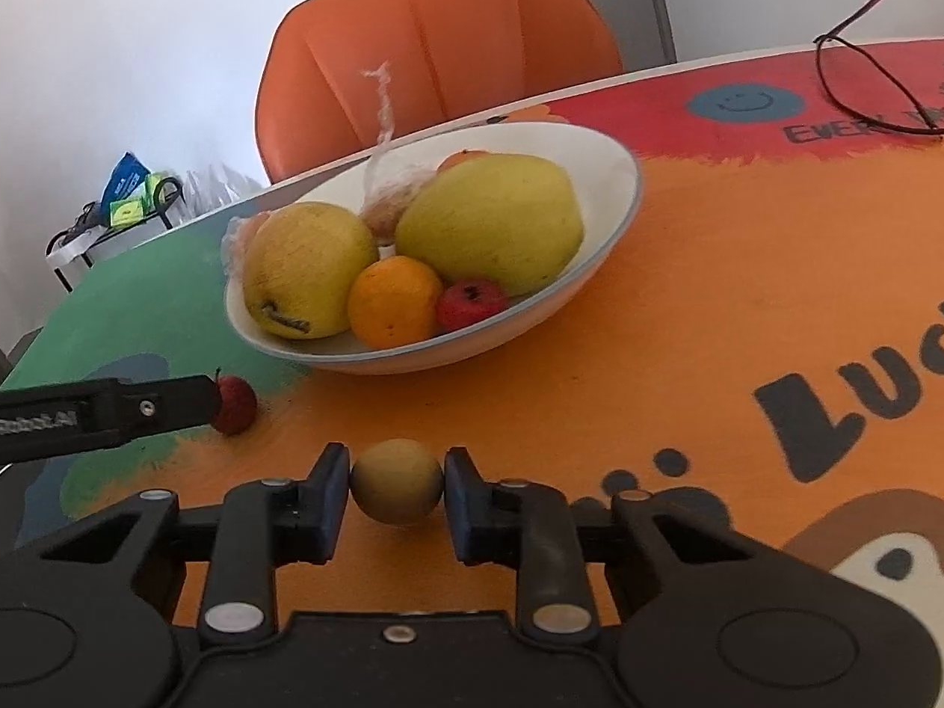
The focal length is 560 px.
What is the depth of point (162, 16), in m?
1.61
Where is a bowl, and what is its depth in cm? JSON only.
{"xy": [620, 183], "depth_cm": 22.3}
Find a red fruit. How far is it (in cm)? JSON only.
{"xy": [235, 402], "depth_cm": 23.5}
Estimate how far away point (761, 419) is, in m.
0.15
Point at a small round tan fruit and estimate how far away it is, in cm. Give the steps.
Pixel: (396, 478)
Edge pixels: (396, 438), (396, 525)
Size in the image = 525 - 438 = 87 px
Actual size: about 2.1 cm
Depth = focal length * actual size / size in the image = 560 * 2.1 / 87 = 13.5 cm
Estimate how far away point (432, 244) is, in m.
0.22
